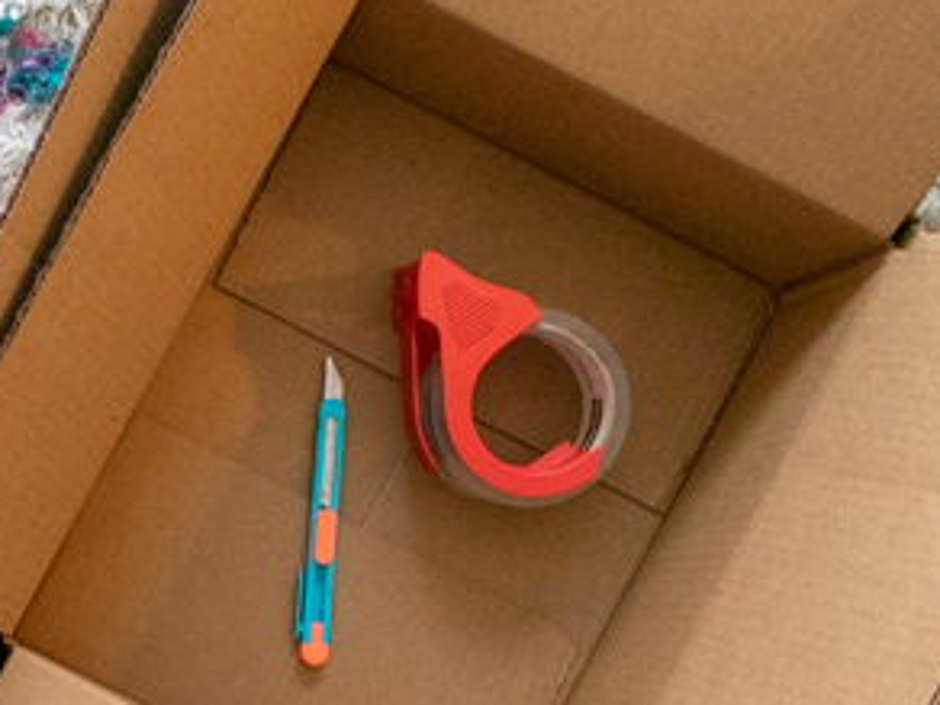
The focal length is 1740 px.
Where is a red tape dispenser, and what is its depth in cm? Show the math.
Location: (461, 358)
Edge pixels: (397, 275), (593, 481)
Size in the image = sqrt((593 - 397)^2 + (481 - 275)^2) = 284 px
Real size: about 12.0 cm
Distance from the camera = focal length * real size / size in the image = 1740 * 12.0 / 284 = 73.5 cm
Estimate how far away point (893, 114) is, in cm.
67.6
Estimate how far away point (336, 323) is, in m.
0.774
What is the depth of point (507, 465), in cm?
74.3
